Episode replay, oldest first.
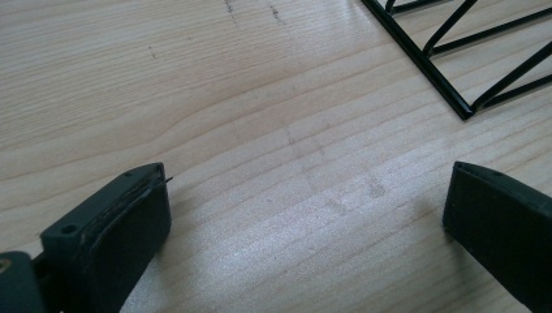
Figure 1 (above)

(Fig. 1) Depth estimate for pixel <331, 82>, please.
12.7 centimetres
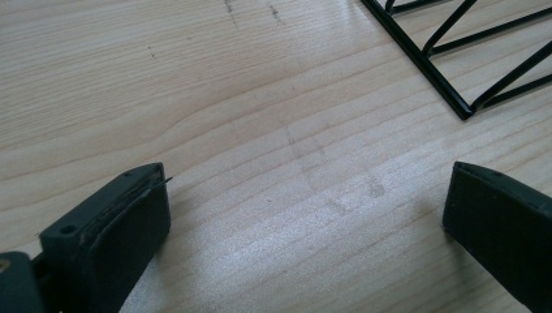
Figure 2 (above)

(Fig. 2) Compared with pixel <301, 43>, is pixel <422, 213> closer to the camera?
yep
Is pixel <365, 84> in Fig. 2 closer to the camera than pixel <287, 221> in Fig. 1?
nope
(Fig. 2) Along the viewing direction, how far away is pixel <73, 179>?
11.0 centimetres
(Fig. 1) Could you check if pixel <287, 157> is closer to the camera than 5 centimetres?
nope
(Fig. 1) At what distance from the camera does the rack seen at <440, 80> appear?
12.3 centimetres
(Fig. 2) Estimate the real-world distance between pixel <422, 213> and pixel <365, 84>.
6.0 centimetres
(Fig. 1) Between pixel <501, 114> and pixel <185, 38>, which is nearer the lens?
pixel <501, 114>
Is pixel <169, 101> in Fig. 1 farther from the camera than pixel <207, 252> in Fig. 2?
yep
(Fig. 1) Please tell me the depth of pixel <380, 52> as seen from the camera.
13.4 centimetres
